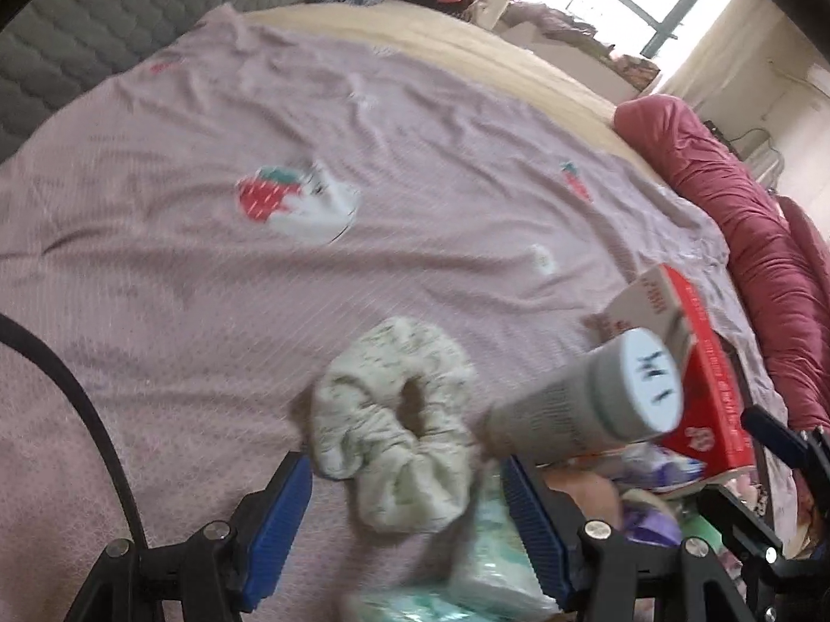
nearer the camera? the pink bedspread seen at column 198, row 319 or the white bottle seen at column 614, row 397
the white bottle
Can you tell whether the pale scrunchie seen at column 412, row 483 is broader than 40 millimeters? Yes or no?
yes
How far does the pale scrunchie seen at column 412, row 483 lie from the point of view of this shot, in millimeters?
approximately 153 millimeters
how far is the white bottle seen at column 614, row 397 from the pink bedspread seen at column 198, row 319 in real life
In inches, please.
approximately 7.9 inches
